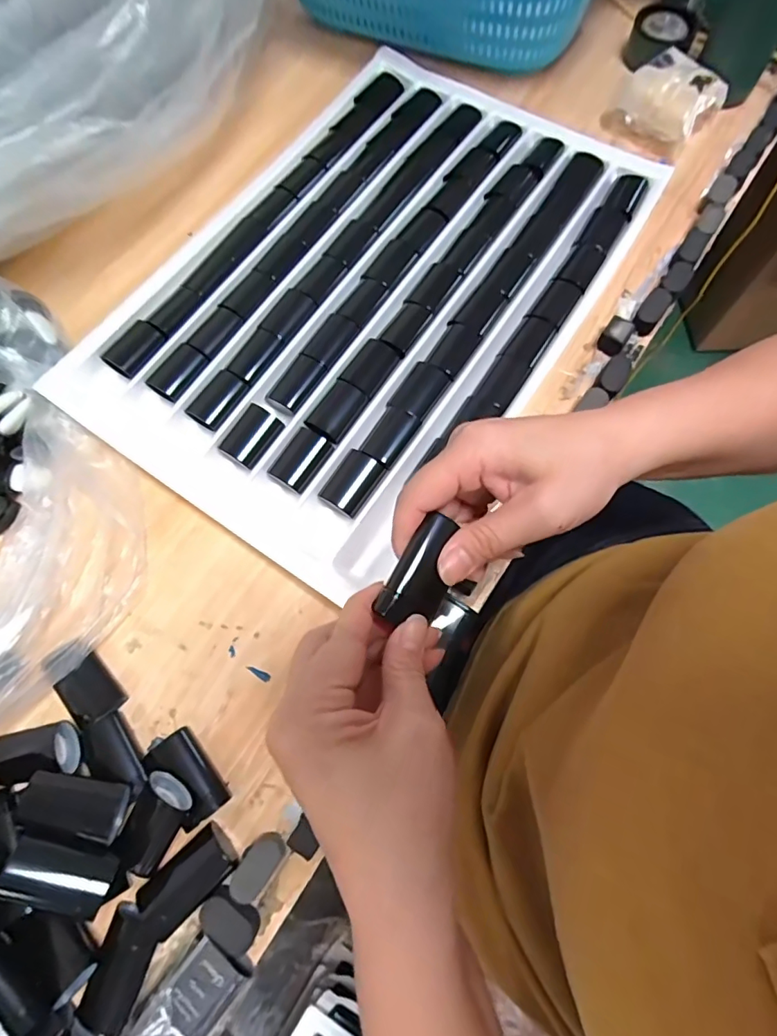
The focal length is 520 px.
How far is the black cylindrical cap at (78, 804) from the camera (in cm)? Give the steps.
Edges: (15, 798), (125, 814)
Actual span ~ 7.0 cm
Span in pixels = sqrt((125 - 15)**2 + (814 - 798)**2) = 111 px
Distance = focal length * actual span / span in pixels = 520 * 7.0 / 111 = 32.8 cm
